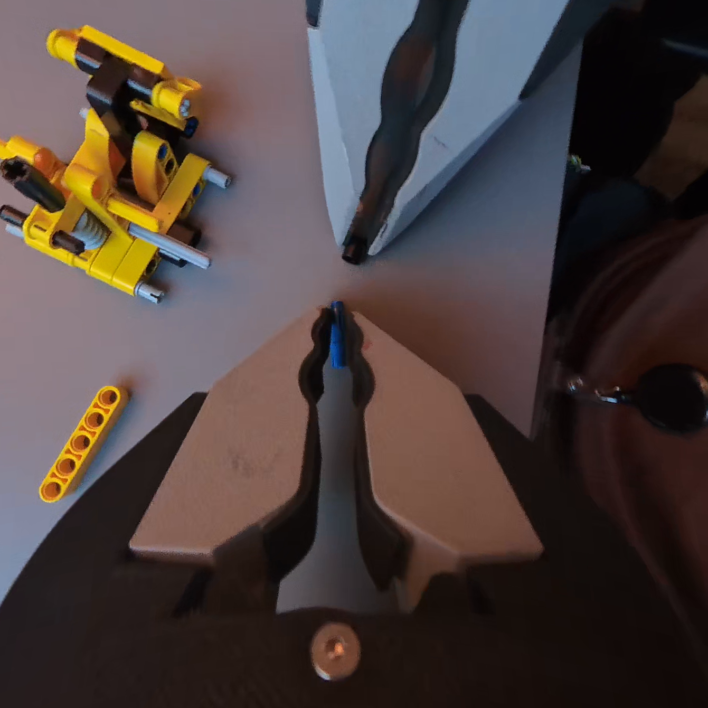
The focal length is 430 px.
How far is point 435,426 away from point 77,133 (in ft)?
0.540

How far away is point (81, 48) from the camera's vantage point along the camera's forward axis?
115 mm

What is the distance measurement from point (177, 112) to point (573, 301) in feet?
0.820

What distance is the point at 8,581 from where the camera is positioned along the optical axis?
131 millimetres

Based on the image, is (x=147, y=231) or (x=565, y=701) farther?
(x=147, y=231)

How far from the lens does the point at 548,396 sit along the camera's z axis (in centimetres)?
24.0

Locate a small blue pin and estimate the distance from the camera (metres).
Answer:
[337, 336], 0.129 metres

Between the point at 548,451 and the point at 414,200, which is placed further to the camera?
the point at 548,451

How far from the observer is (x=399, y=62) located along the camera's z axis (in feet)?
0.571

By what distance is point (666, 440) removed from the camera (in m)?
0.193

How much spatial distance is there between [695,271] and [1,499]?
0.295 meters

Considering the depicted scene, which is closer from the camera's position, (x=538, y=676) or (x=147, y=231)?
(x=538, y=676)

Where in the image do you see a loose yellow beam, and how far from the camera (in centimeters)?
(84, 442), 13.7 centimeters

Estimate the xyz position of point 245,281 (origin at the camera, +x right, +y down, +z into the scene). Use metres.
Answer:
(-0.040, -0.026, 0.153)

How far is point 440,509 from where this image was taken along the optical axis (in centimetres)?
7.1

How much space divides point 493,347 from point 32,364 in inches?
6.39

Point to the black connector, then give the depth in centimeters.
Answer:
(354, 251), 15.3 centimeters

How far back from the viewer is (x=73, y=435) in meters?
0.131

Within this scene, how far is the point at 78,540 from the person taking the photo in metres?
0.064

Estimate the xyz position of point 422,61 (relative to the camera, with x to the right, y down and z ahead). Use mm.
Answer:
(28, -119, 175)
